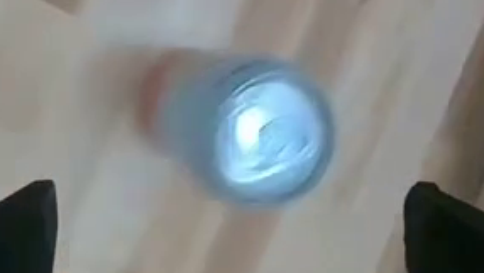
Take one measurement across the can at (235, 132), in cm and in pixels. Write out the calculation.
Actual size ~ 6.0 cm
Opposite edges: (229, 201), (243, 56)
Size in the image = sqrt((243 - 229)**2 + (201 - 56)**2) = 146 px
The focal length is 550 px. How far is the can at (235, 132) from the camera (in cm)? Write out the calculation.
Distance = focal length * actual size / size in the image = 550 * 6.0 / 146 = 22.6 cm
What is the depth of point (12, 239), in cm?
7.9
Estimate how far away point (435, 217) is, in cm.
9.1
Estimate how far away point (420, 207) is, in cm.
9.7
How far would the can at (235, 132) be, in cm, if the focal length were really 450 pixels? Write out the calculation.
Distance = focal length * actual size / size in the image = 450 * 6.0 / 146 = 18.5 cm
